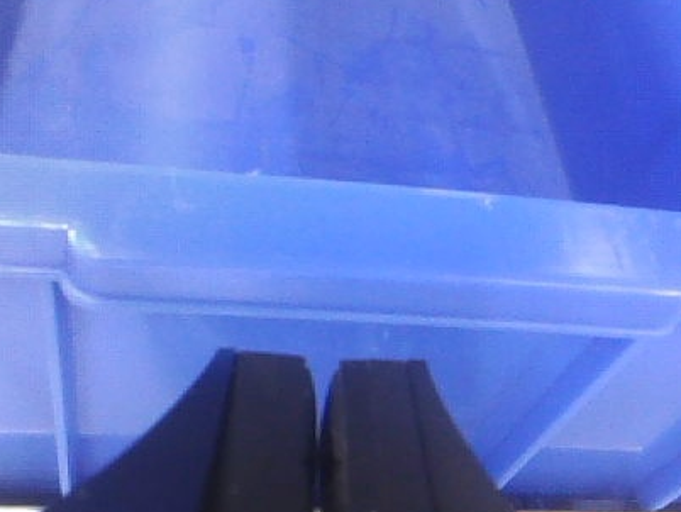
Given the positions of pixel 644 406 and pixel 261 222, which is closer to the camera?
pixel 261 222

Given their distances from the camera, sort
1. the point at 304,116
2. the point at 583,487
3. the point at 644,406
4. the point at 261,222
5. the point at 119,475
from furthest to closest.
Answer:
the point at 304,116 > the point at 583,487 > the point at 644,406 > the point at 261,222 > the point at 119,475

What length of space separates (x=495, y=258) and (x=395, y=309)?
22 millimetres

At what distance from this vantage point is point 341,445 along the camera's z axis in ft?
0.314

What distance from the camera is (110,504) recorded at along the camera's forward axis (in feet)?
0.261

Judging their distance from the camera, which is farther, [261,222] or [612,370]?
[612,370]

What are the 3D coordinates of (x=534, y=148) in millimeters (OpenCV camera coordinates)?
(102, -57, 445)

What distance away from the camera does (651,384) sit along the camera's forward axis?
0.787 ft

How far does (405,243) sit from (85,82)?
11.24 inches

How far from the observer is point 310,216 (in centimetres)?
15.9

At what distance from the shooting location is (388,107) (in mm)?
438

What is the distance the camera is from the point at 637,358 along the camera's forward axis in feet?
0.737

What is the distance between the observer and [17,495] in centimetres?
26.7

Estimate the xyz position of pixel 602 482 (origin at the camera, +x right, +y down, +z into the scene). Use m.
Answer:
(0.091, 0.079, 0.302)

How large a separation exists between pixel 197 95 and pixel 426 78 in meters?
0.129

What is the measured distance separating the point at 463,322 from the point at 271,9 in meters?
0.340

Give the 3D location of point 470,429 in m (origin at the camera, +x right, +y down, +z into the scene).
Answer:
(0.038, 0.052, 0.254)

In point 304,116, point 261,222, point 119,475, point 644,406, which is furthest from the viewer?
point 304,116

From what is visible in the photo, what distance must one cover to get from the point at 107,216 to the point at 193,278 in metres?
0.019

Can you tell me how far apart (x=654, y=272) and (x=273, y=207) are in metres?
0.078

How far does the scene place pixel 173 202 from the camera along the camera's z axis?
15.3cm

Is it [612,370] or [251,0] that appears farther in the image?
[251,0]

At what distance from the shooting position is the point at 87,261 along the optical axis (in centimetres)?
14.6
